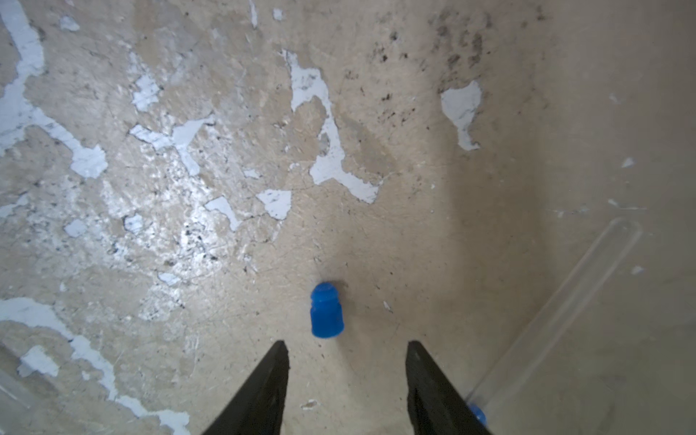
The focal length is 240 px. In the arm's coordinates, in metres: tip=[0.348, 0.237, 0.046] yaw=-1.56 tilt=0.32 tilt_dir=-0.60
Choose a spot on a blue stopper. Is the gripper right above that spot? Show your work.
Blue stopper: pixel (327, 311)
Where the gripper would land: (339, 322)
Offset right in the image ≈ -0.006 m
Offset up in the image ≈ 0.005 m
Image right, in the arm's axes = (cos(yaw), sin(yaw)) = (cos(-1.56), sin(-1.56)) = (0.011, -1.000)
Image up, in the arm's axes = (-sin(yaw), cos(yaw)) = (1.000, 0.011)
Move = offset right * image right + offset up * image up = -0.006 * (0.011, -1.000) + 0.005 * (1.000, 0.011) = (0.005, 0.006) m
New position = tip + move = (0.348, 0.237) + (0.005, 0.006) = (0.353, 0.243) m
Distance to move = sqrt(0.005^2 + 0.006^2) = 0.008 m
Lined up (within 0.02 m)? 0.008 < 0.02, so yes
